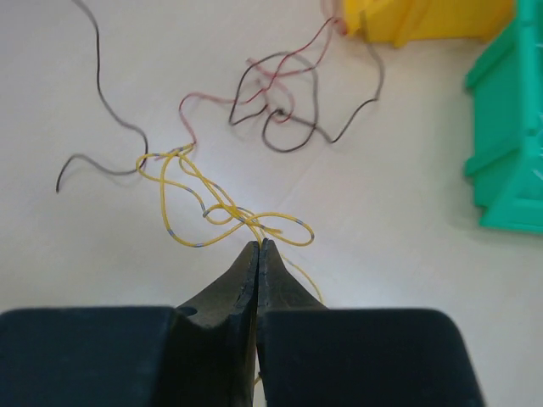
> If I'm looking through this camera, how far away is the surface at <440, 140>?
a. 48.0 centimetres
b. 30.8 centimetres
b
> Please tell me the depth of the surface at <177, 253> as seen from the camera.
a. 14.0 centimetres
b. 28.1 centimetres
b
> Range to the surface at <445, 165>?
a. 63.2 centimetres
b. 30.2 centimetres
b
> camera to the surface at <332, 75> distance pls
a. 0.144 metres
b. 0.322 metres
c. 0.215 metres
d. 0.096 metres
b
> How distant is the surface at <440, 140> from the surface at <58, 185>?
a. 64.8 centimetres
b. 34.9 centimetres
b
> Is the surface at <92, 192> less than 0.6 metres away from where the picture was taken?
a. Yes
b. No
a
